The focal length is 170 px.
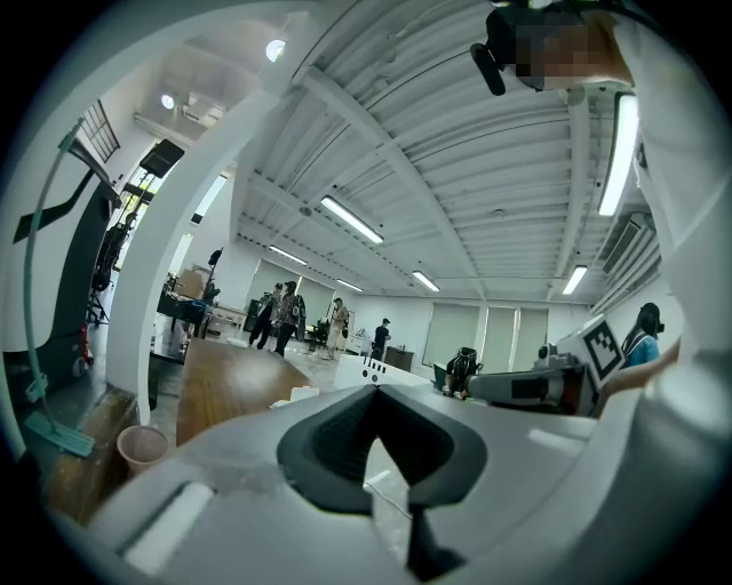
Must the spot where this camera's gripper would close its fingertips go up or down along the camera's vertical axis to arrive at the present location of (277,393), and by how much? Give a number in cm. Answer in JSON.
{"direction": "down", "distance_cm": 34.0}

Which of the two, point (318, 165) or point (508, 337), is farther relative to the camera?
point (508, 337)

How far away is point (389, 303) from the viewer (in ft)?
17.675

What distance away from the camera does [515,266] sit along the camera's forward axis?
113.95 inches

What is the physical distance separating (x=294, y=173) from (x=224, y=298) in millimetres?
4617

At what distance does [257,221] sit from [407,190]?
12.162 feet

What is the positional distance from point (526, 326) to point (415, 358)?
3121mm

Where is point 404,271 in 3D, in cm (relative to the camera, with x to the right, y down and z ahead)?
(93.8, -62.8, 462.1)

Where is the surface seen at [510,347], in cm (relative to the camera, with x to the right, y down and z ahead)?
(358.5, 136.6, 359.0)

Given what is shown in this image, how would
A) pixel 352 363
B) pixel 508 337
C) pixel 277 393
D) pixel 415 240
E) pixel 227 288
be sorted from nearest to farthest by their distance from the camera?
pixel 277 393
pixel 352 363
pixel 415 240
pixel 508 337
pixel 227 288

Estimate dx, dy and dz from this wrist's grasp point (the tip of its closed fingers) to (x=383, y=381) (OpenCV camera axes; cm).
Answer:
(18.6, 115.6, 214.7)

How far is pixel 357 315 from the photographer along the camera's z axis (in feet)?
18.222

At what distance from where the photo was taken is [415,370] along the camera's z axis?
15.566ft

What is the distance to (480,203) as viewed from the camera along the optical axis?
6.124ft

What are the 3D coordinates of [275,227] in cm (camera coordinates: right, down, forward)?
(-238.2, -167.9, 388.3)

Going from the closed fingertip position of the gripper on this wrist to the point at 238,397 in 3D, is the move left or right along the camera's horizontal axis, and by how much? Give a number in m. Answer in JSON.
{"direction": "left", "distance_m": 0.446}

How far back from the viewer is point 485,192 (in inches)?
66.00

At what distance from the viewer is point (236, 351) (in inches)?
33.57

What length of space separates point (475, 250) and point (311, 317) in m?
4.447

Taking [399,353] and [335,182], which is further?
[399,353]

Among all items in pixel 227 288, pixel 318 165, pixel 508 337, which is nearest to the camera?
pixel 318 165

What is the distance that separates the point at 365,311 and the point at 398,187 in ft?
13.145

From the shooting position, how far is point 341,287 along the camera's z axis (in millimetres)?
5287

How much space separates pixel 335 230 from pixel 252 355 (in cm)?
277.4

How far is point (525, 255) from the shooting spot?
245.7 centimetres

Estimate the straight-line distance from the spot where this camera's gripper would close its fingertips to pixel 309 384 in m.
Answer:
0.845

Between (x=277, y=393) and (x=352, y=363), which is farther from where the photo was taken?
(x=352, y=363)
